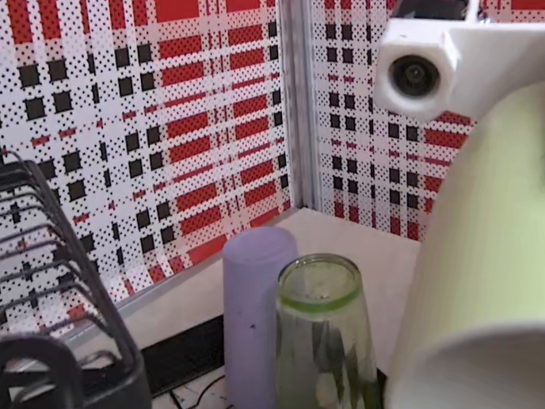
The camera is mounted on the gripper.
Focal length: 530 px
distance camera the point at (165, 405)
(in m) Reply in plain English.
In this image, the depth of the point at (165, 405) is roughly 0.508 meters.
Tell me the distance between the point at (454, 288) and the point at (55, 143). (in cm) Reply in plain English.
The distance from the point at (454, 288) to the point at (55, 143) is 58.8 centimeters.
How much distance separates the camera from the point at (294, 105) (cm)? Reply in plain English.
The range from the camera to the point at (294, 105) is 87.3 centimeters.
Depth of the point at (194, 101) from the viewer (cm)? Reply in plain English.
From the viewpoint of this photo, the point at (194, 101) is 74.5 centimeters away.
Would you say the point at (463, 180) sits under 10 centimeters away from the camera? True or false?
False.
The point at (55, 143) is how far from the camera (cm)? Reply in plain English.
The estimated depth of the point at (55, 143) from the camera is 62.4 centimeters.
